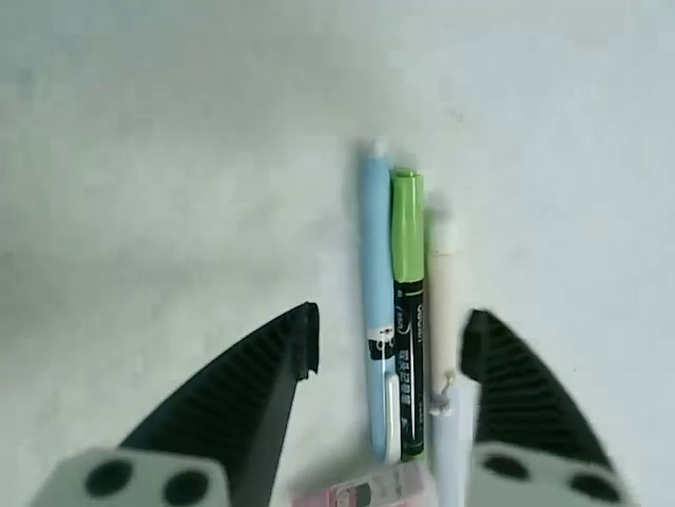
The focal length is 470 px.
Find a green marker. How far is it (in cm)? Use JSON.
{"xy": [408, 189], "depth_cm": 17.1}
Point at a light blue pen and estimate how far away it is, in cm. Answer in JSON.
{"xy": [375, 185], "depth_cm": 17.2}
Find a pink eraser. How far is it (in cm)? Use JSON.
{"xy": [404, 485], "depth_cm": 19.1}
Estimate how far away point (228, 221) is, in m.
0.175
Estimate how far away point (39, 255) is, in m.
0.167
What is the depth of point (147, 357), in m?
0.180
